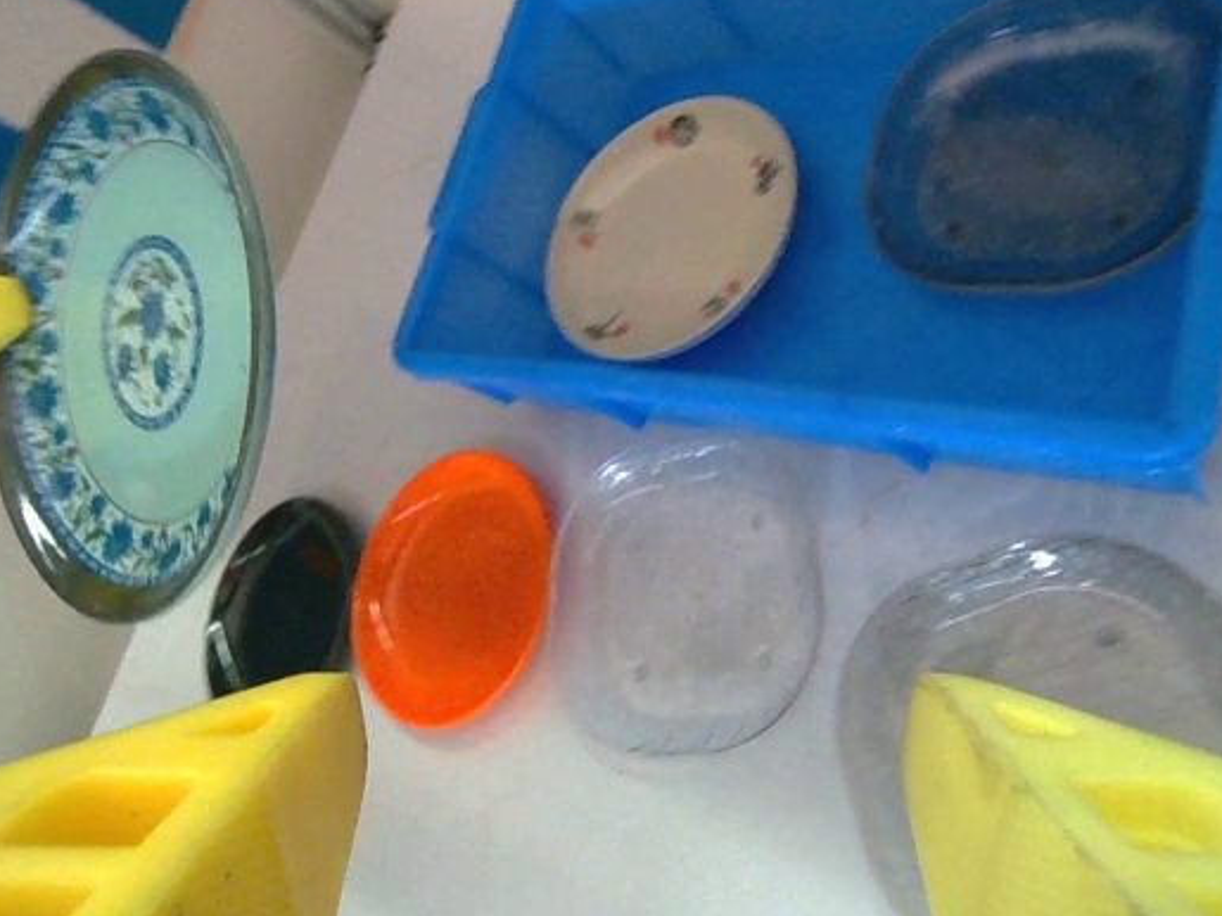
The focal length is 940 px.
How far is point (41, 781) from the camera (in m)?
0.07
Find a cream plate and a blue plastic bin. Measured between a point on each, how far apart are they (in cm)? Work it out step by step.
Cream plate: pixel (670, 231), depth ≈ 50.0 cm
Blue plastic bin: pixel (793, 1), depth ≈ 46.4 cm
Offset across the image ≈ 12.5 cm
Depth offset = 50.0 - 46.4 = 3.6 cm
Straight-line distance = √(offset across the image² + depth offset²) = √(12.5² + 3.6²) = 13.0 cm
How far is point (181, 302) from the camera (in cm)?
25.5
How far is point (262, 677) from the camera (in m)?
0.58
